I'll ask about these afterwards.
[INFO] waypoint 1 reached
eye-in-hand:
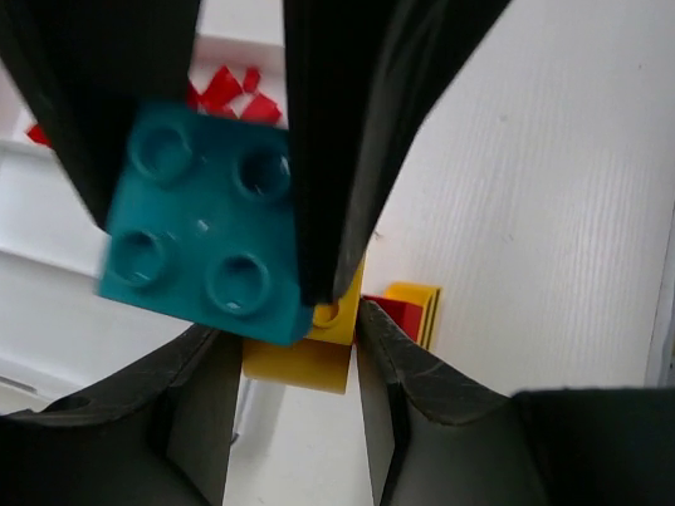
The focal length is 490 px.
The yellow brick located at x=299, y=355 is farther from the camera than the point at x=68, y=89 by 7 centimeters.
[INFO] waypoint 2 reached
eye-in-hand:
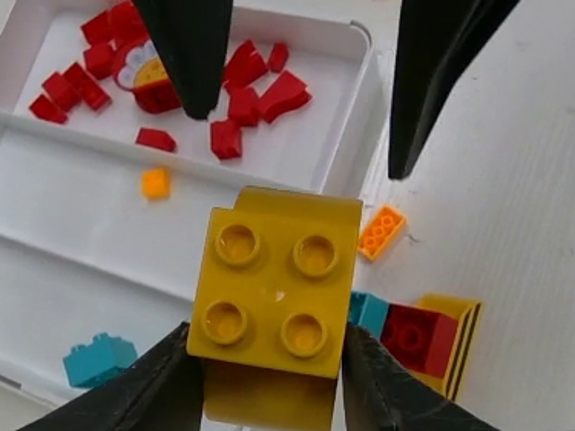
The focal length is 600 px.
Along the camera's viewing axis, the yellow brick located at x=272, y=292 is 12 centimeters out.
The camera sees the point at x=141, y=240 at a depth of 40 centimeters.
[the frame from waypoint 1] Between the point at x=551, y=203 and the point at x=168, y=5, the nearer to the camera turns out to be the point at x=168, y=5.
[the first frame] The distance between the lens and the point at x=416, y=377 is 9 centimeters.
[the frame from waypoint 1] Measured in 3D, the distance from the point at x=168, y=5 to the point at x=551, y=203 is 31 centimeters.
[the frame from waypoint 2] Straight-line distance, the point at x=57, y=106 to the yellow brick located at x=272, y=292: 36 centimeters.
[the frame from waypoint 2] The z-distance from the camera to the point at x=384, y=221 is 36 centimeters.
